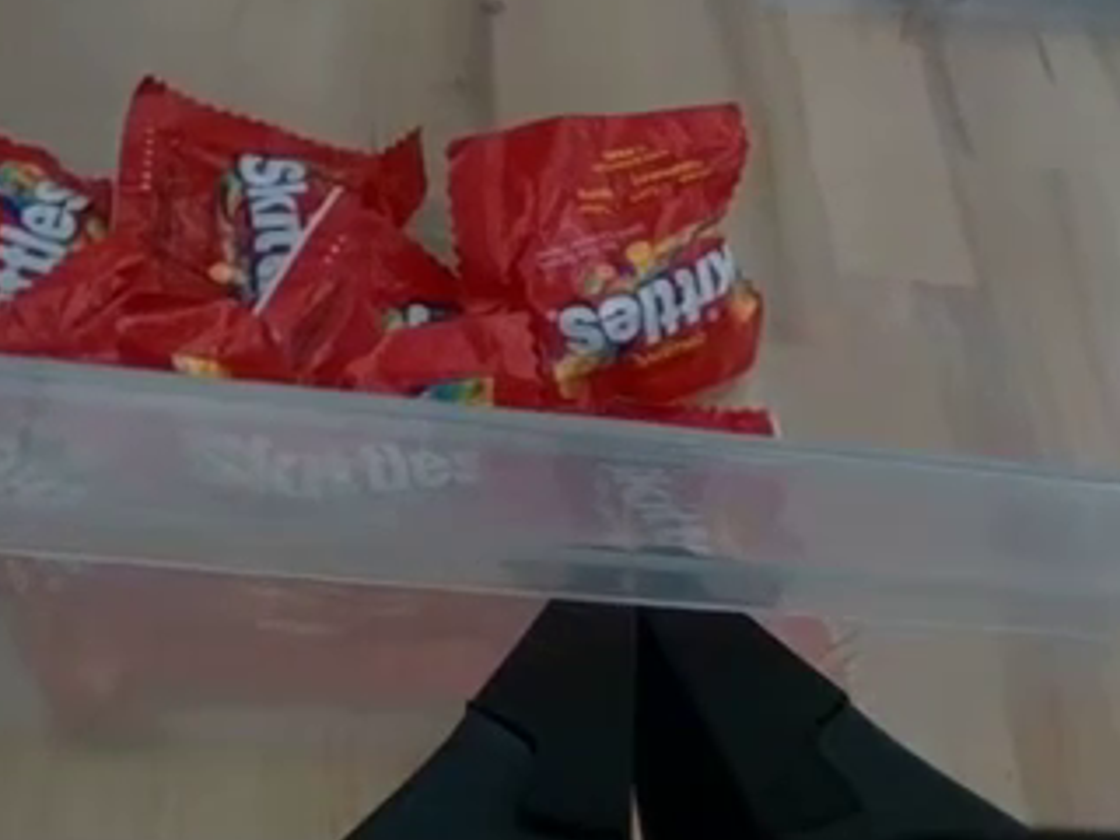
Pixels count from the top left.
Prompt: Where along the depth axis is the shiny red candy packet at <586, 194>, counting from the camera? Tell me briefly.
Response: Maybe 23.9 centimeters.

Prompt: What's the minimum gripper opening that fits around the shiny red candy packet at <586, 194>? Tell me briefly.
Response: Close to 5.8 centimeters.

